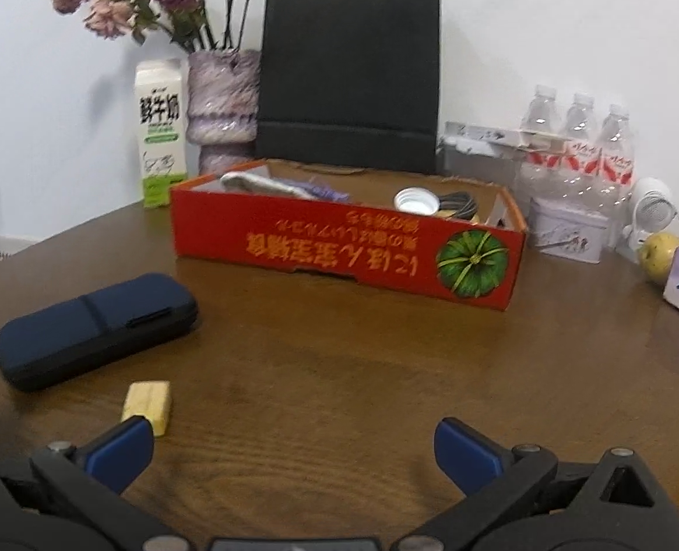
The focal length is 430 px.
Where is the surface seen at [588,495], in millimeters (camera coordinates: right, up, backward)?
(47, -39, -63)

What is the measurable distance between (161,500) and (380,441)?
0.108 metres

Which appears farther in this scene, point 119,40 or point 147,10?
point 119,40

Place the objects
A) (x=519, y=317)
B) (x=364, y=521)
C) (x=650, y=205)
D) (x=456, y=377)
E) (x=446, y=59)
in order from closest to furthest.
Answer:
1. (x=364, y=521)
2. (x=456, y=377)
3. (x=519, y=317)
4. (x=650, y=205)
5. (x=446, y=59)

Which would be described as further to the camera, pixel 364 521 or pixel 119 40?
pixel 119 40

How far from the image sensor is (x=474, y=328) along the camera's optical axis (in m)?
0.318

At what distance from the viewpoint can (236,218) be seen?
15.14 inches

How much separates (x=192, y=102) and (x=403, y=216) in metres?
0.424

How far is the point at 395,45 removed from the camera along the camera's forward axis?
0.506 meters

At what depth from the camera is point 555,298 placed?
0.389 meters

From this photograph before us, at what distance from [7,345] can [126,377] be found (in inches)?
3.30

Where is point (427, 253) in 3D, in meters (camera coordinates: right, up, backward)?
(0.072, 0.019, -0.349)

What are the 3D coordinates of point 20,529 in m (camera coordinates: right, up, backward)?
(-0.048, -0.038, -0.043)

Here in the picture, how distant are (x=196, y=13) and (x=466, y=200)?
455 mm

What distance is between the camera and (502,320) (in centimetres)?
33.5

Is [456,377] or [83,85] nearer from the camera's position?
[456,377]

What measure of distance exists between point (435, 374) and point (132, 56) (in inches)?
32.33

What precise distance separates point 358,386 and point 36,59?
1.071 meters

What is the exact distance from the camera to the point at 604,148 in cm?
53.9

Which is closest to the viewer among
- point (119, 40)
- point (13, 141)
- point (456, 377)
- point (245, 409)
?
point (245, 409)

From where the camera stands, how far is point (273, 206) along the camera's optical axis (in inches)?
14.59

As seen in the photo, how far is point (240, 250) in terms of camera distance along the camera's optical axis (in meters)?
0.398

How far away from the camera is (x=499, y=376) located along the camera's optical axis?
0.262 meters
